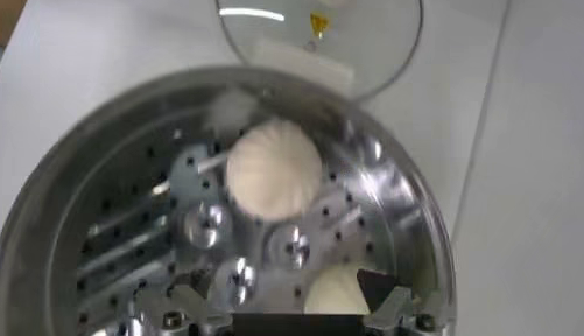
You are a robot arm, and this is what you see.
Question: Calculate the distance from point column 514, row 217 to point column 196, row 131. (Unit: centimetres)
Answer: I get 46.8 cm.

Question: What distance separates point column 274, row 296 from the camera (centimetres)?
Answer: 30.9 cm, roughly.

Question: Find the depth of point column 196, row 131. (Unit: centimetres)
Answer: Roughly 31.4 cm from the viewpoint.

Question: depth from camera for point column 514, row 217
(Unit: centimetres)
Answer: It's 55.5 cm away.

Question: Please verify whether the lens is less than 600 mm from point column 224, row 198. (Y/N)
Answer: Y

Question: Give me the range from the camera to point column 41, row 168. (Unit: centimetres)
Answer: 21.8 cm from the camera.

